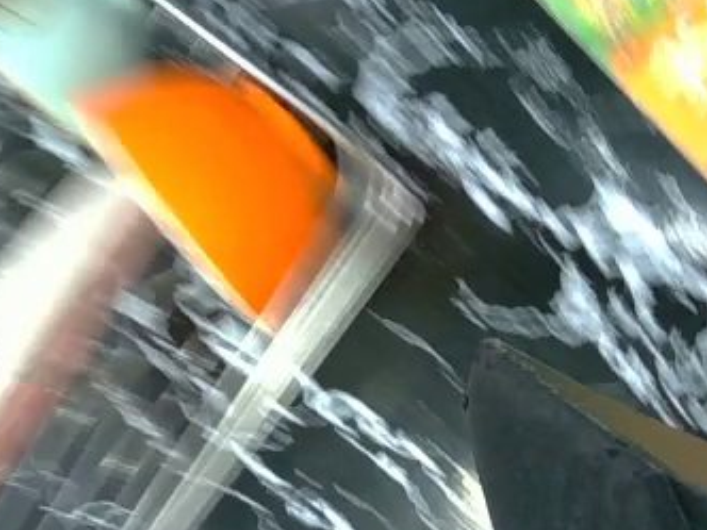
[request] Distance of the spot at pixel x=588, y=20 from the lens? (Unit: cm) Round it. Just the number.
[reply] 32
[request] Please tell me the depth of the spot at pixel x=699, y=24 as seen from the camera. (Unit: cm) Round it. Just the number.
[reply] 31
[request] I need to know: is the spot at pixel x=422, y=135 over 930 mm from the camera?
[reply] nope
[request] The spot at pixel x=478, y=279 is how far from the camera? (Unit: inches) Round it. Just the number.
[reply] 14
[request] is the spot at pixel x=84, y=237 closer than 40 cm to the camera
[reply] yep
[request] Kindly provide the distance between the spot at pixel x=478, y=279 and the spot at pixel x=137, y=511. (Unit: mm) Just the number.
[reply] 228
